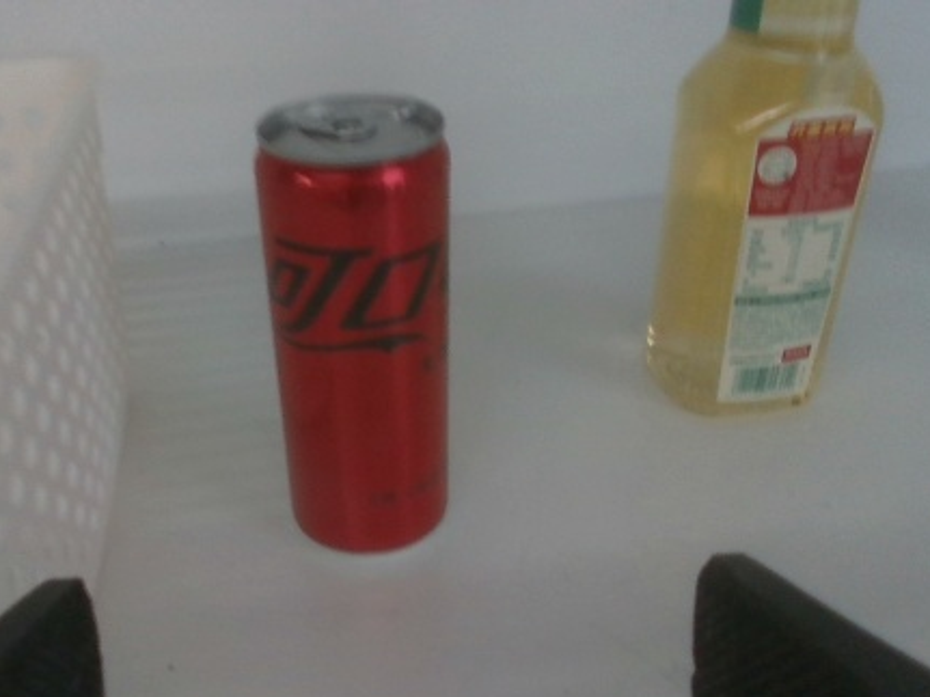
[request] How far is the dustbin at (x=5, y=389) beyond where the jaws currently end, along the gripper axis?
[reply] 11.4 cm in the pointing direction.
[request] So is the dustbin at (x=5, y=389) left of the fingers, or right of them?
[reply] Pretty sure it's left.
